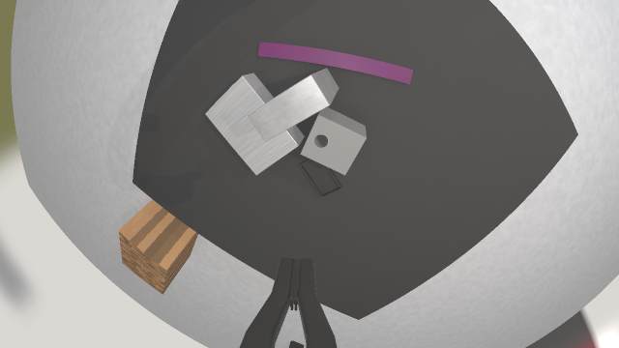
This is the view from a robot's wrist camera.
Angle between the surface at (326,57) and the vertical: 90 degrees
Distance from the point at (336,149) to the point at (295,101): 13 cm
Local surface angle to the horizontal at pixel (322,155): 0 degrees
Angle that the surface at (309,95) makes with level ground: 0 degrees
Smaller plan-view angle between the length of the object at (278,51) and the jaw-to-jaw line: 8 degrees
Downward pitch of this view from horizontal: 60 degrees
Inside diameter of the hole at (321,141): 2 cm
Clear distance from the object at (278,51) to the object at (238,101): 3 cm
